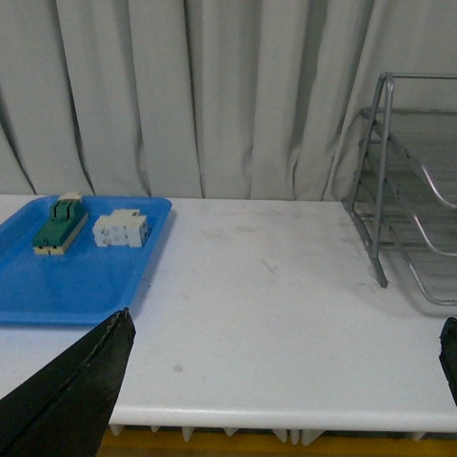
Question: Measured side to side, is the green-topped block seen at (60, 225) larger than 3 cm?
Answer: yes

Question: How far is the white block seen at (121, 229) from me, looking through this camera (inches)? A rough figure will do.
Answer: 23 in

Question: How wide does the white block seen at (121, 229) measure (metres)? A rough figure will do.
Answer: 0.08 m

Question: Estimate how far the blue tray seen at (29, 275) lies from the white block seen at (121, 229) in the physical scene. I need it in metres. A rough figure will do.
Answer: 0.14 m

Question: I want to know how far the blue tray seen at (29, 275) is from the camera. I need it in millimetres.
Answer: 543 mm

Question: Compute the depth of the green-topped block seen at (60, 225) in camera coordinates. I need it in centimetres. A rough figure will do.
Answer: 61 cm

